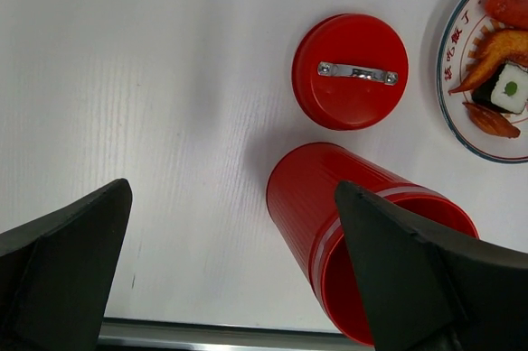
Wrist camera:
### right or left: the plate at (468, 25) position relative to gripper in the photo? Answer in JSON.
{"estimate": "right"}

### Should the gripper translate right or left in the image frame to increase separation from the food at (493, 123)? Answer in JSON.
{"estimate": "left"}

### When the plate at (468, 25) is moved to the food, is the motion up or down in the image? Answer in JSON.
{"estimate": "down"}

